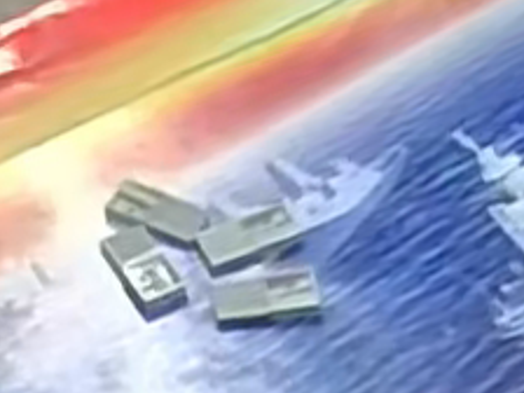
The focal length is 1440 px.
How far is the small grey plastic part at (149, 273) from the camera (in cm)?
40.0
